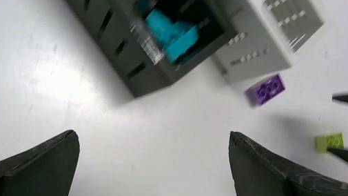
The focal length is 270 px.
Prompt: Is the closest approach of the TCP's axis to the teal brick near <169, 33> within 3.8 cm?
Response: No.

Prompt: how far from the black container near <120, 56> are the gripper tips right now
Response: About 19.8 cm.

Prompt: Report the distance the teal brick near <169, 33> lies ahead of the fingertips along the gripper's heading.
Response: About 20.5 cm.

